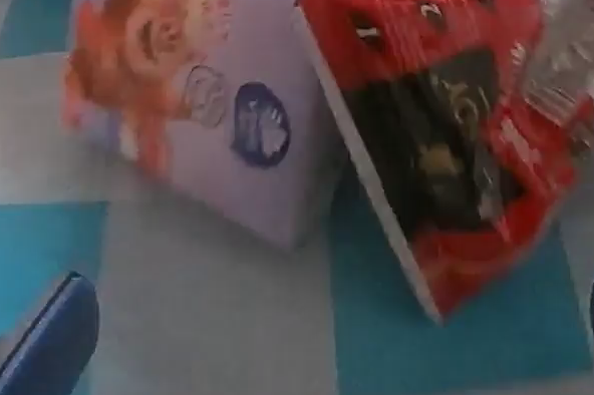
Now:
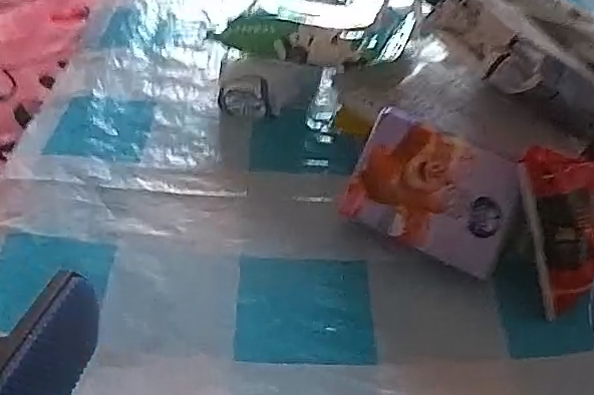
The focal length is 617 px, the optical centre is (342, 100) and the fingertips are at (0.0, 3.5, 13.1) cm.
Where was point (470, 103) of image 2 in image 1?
out of view
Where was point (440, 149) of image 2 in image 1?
out of view
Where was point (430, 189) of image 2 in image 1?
[163, 74]
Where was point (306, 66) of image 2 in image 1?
out of view
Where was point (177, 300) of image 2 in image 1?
out of view
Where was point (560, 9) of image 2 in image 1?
out of view
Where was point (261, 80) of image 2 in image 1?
out of view
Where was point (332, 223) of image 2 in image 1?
[64, 139]
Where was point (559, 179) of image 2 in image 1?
[401, 37]
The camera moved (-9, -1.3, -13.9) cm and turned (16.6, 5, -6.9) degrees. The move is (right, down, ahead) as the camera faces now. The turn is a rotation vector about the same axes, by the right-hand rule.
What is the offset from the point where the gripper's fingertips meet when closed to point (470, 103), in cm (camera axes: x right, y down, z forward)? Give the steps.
Same point in image 1: out of view, so can't triangulate
Depth by eye ≈ 31.6 cm
Right of the camera ≈ 6.7 cm
Down from the camera ≈ 0.2 cm
From the fingertips = (right, down, depth) - fingertips = (6.7, 0.2, 31.6) - (0.0, 3.5, 13.1) = (6.7, -3.3, 18.5) cm
Between the fingers? no
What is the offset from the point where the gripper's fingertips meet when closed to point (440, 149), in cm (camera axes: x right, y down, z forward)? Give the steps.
Same point in image 1: out of view, so can't triangulate
Depth by eye ≈ 26.5 cm
Right of the camera = (x - centre x) × depth / focal length = (440 - 342) × 26.5 / 617 = 4.2 cm
Down from the camera = (y - centre y) × depth / focal length = (149 - 100) × 26.5 / 617 = 2.1 cm
From the fingertips = (right, down, depth) - fingertips = (4.2, 2.1, 26.5) - (0.0, 3.5, 13.1) = (4.2, -1.4, 13.4) cm
Between the fingers? no
